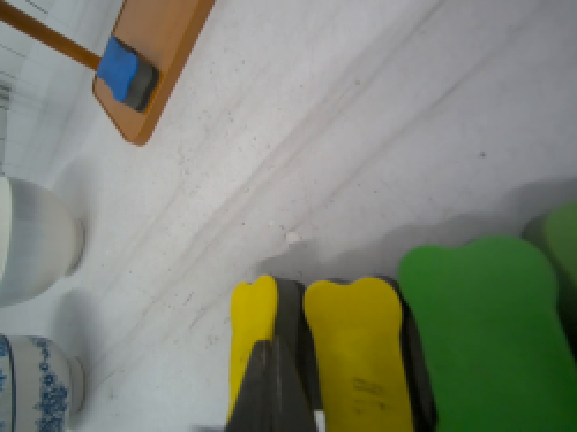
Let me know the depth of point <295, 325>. 0.099 metres
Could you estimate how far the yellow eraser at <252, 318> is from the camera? 0.097 metres
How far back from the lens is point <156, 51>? 0.203 metres
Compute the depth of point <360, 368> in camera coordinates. 0.086 metres
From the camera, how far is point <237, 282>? 0.147 metres
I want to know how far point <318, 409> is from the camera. 0.095 metres
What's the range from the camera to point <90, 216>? 0.253 metres
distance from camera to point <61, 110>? 0.337 metres
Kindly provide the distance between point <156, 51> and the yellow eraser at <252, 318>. 0.226 metres
